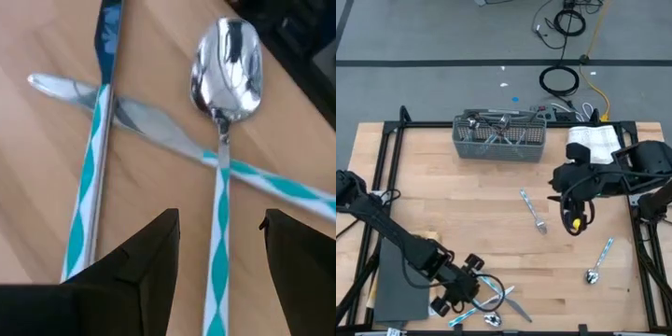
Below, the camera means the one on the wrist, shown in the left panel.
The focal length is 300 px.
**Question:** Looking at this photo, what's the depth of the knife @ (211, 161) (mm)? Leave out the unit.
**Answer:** 166

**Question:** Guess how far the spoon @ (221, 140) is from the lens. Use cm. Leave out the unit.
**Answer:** 16.7

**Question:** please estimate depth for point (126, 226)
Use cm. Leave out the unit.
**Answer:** 16.5

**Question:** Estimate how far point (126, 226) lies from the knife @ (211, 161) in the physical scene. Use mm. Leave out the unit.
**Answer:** 58

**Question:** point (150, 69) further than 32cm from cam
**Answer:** nope

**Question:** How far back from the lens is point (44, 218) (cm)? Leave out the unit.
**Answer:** 16.7

